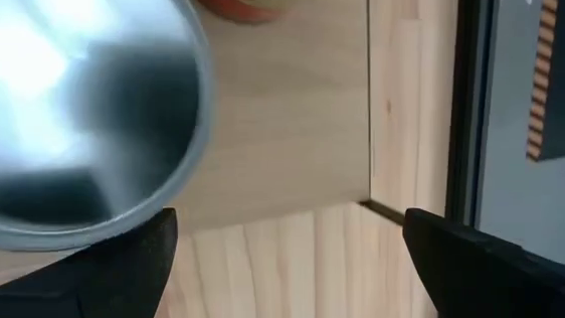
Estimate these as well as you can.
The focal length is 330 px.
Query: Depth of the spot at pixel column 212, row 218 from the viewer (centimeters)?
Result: It's about 18.4 cm away.
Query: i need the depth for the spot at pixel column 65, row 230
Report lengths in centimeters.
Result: 7.0 cm from the camera.
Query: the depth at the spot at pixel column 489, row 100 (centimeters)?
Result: About 27.9 cm from the camera.
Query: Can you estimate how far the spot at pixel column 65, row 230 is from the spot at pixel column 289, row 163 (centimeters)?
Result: It comes to 13.7 cm.
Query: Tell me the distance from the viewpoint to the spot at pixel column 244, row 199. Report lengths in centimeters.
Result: Roughly 19.0 cm.
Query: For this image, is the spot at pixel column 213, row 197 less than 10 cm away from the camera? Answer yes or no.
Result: No
